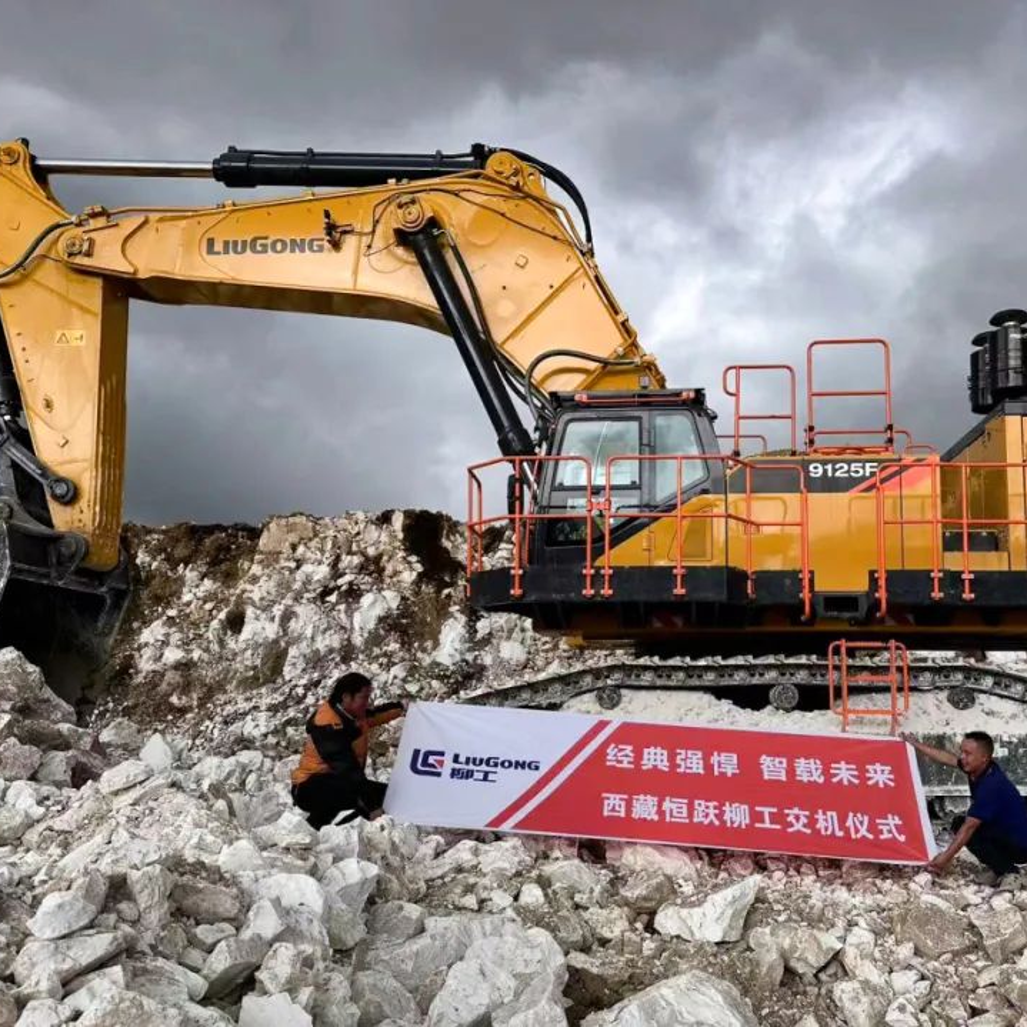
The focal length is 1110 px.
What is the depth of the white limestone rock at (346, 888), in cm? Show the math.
Endpoints: (323, 872), (370, 897)
Physical span ≈ 24.4 cm
Span in the image = √((370 - 323)² + (897 - 872)²) = 53 px
Distance from the camera = focal length · physical span / span in the image = 1110 · 24.4 / 53 = 511.0 cm
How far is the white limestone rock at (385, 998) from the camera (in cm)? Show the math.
Endpoints: (352, 998), (414, 998)
Physical span ≈ 24.8 cm
Span in the image = 414 - 352 = 62 px
Distance from the camera = focal length · physical span / span in the image = 1110 · 24.8 / 62 = 444.0 cm
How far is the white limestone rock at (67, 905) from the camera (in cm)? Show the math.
Endpoints: (28, 931), (108, 889)
Physical span ≈ 32.1 cm
Span in the image = √((108 - 28)² + (931 - 889)²) = 90 px
Distance from the camera = focal length · physical span / span in the image = 1110 · 32.1 / 90 = 395.9 cm
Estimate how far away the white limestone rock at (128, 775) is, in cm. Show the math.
Endpoints: (98, 790), (147, 765)
Physical span ≈ 29.0 cm
Span in the image = √((147 - 98)² + (790 - 765)²) = 55 px
Distance from the camera = focal length · physical span / span in the image = 1110 · 29.0 / 55 = 585.3 cm
